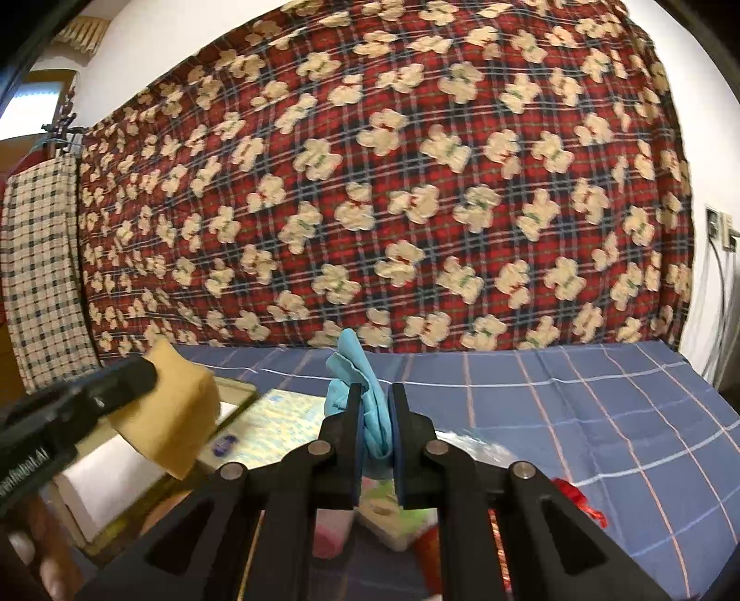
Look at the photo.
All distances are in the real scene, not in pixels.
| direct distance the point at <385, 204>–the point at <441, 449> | 15.2 in. |
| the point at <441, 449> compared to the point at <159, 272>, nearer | The point at <441, 449>. |
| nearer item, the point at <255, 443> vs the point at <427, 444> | The point at <427, 444>. |
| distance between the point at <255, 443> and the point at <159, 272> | 21.7 in. |
